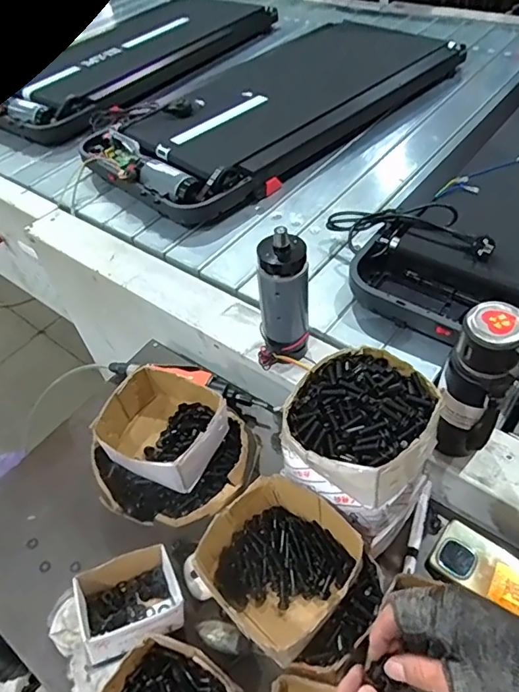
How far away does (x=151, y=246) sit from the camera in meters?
1.04

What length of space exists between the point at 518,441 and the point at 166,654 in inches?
21.10

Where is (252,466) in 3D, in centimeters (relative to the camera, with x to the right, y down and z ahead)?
(-1.0, 18.2, 74.4)

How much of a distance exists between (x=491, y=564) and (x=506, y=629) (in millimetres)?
317

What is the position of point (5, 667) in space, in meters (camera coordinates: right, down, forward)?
(-0.372, 0.471, 0.722)

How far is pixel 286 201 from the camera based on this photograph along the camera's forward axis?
1086mm

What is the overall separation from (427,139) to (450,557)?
38.93 inches

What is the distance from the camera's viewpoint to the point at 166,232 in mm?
1065

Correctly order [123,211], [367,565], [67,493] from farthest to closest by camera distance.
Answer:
[123,211]
[67,493]
[367,565]

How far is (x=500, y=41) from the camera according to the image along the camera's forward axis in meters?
1.50

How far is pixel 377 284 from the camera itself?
886 mm

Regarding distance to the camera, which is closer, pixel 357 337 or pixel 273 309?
pixel 273 309

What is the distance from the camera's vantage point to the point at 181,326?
3.003 feet

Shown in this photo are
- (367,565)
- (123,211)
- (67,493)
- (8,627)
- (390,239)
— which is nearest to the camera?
(367,565)

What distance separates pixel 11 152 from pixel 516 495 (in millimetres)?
1449

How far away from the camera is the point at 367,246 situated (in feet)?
2.90

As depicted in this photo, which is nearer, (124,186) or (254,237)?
(254,237)

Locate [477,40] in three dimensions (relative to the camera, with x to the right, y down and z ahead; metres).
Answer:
(0.673, -0.941, 1.521)

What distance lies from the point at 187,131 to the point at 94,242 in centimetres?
36.6

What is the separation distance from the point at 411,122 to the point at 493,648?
1257mm

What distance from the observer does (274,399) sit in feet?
2.82

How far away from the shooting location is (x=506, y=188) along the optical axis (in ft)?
3.65

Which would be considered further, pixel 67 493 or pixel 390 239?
pixel 390 239
